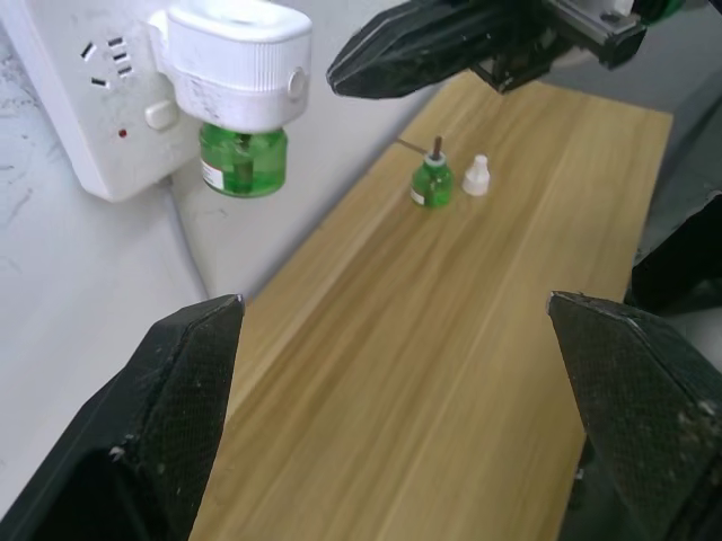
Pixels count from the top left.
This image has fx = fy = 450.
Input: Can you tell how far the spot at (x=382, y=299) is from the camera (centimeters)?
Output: 40.4 cm.
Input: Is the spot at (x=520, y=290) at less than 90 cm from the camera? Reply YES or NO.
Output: YES.
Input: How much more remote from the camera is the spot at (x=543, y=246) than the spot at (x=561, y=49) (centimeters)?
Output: 26.9 cm.
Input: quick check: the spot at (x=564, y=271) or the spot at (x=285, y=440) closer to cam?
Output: The spot at (x=285, y=440).
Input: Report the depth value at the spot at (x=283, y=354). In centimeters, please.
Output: 37.5 cm.
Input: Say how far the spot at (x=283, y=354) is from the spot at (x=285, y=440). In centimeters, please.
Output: 7.1 cm.
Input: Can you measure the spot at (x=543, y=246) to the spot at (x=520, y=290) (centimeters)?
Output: 6.3 cm.
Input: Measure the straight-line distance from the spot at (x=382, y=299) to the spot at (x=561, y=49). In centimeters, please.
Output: 26.7 cm.
